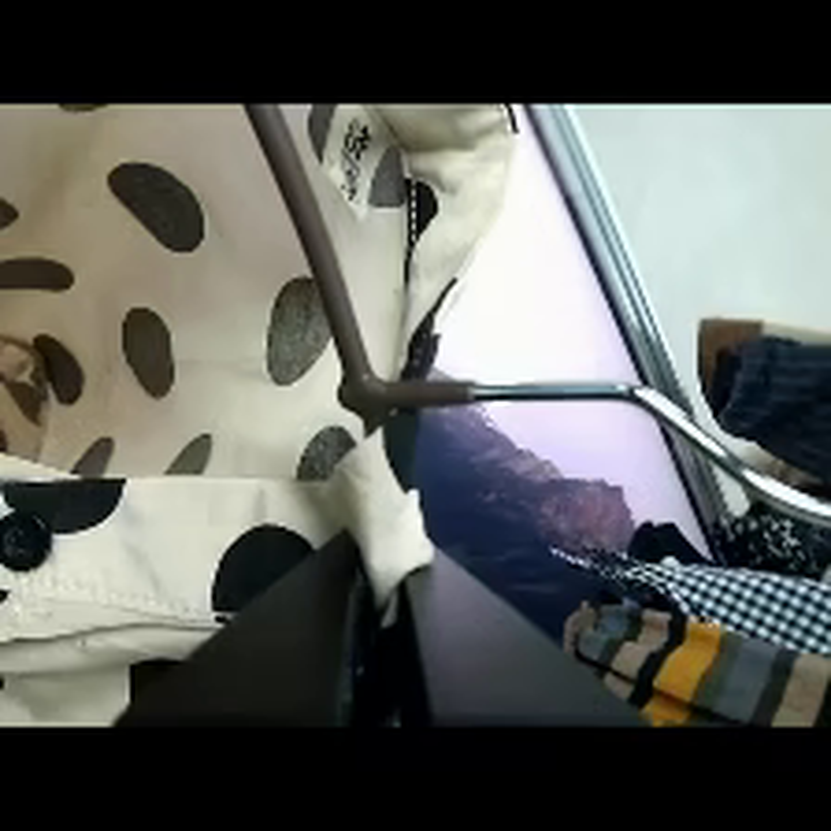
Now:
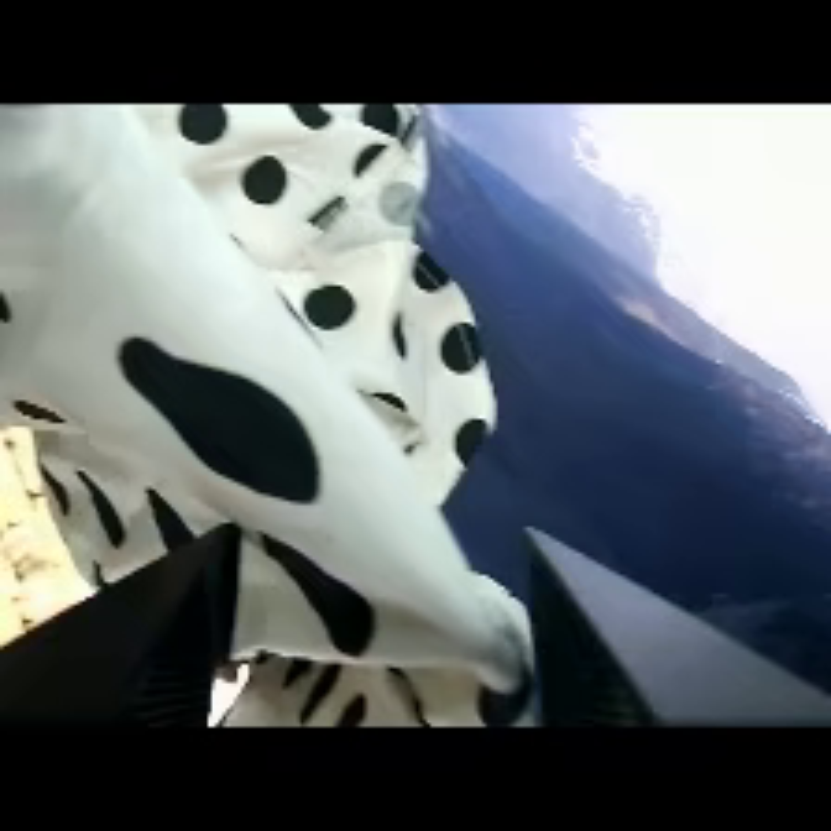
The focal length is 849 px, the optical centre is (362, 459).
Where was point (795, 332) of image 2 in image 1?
[469, 349]
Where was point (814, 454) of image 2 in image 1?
[486, 451]
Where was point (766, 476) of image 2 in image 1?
[454, 477]
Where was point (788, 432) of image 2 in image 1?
[467, 436]
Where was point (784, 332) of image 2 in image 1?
[461, 351]
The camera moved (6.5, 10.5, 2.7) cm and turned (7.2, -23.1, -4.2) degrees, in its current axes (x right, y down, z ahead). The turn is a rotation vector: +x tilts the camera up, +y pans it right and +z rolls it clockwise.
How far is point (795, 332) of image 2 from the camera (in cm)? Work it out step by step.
In image 1: (469, 349)
Lens distortion: small
Corrected for the turn = (469, 349) rotated by (-7.2, 23.1, 4.2) degrees = (860, 473)
Parallax in y = 473 - 332 = 141 px
Pixels from centre = 473 - 459 = 14 px
Depth = (focal length · move down - pixels from centre · move ahead) / parallax = (849 · 10.5 - 14 · 2.7) / 141 = (8914.5 - 37.8) / 141 = 8876.7 / 141 = 63.0 cm
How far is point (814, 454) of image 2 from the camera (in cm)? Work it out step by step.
In image 1: (486, 451)
Lens distortion: small
Corrected for the turn = (486, 451) rotated by (-7.2, 23.1, 4.2) degrees = (879, 592)
Parallax in y = 592 - 454 = 138 px
Pixels from centre = 592 - 459 = 133 px
Depth = (focal length · move down - pixels from centre · move ahead) / parallax = (849 · 10.5 - 133 · 2.7) / 138 = (8914.5 - 359.1) / 138 = 8555.4 / 138 = 62.0 cm
